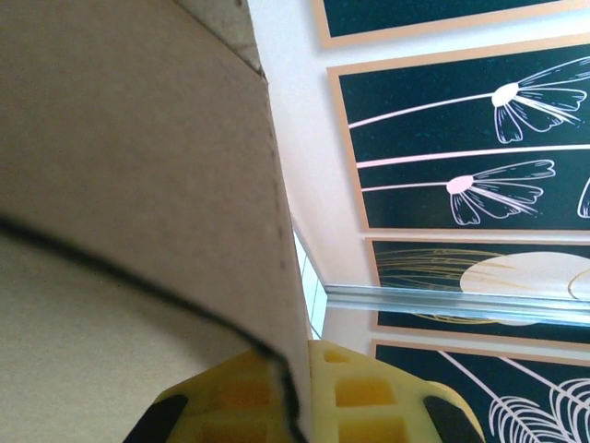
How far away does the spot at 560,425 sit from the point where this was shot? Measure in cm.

64.9 cm.

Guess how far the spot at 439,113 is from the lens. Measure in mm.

403 mm.

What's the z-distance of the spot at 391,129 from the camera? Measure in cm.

43.6 cm.

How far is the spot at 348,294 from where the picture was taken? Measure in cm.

85.6 cm.

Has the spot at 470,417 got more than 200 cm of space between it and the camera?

No.

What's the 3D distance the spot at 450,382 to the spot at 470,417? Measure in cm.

6.7 cm.

